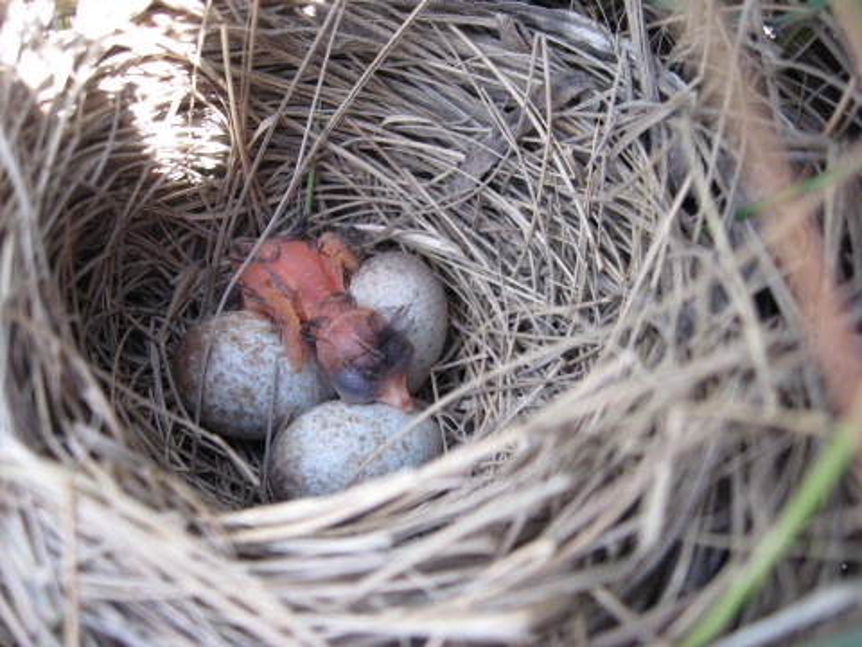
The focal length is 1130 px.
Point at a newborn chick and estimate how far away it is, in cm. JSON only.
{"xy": [325, 317], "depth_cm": 13.2}
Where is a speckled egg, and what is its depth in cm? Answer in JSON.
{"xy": [345, 448], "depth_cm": 12.2}
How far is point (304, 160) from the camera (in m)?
0.138
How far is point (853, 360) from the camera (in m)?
0.093
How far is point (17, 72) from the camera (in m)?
0.108
